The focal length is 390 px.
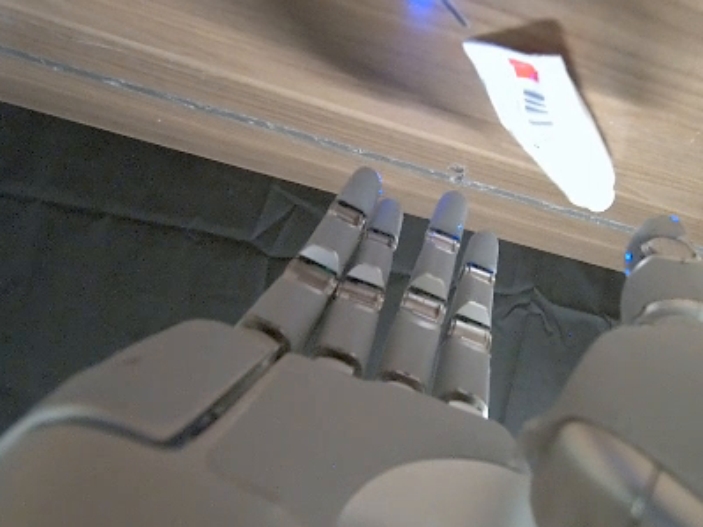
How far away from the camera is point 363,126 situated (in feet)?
0.84

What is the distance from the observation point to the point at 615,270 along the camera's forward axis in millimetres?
534

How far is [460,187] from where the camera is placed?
334mm

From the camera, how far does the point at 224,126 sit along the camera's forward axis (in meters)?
0.37

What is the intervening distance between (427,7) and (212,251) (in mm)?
539

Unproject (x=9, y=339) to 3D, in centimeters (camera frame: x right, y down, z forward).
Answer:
(-46.7, 10.4, 65.2)

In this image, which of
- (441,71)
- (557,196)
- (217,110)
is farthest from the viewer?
(217,110)

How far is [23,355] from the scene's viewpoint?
651 millimetres

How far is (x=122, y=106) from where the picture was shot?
425 millimetres

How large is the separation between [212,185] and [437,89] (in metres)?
0.49

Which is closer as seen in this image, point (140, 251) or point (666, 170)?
point (666, 170)

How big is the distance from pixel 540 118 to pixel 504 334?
47.8 centimetres

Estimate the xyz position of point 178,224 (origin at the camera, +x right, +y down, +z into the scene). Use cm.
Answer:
(-23.5, -4.7, 62.1)

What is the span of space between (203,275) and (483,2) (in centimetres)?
56.7

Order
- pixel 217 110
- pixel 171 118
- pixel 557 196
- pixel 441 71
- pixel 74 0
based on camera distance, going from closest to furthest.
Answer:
pixel 441 71, pixel 74 0, pixel 557 196, pixel 217 110, pixel 171 118

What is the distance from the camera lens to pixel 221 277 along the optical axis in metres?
0.61

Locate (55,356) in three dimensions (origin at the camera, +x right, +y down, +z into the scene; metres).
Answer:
(-0.409, 0.128, 0.646)

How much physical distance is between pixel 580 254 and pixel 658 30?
1.521ft

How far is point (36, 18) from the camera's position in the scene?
256 millimetres

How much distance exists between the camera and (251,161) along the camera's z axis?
518mm

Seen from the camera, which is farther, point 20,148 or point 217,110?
point 20,148

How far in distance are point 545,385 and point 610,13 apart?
1.838 feet
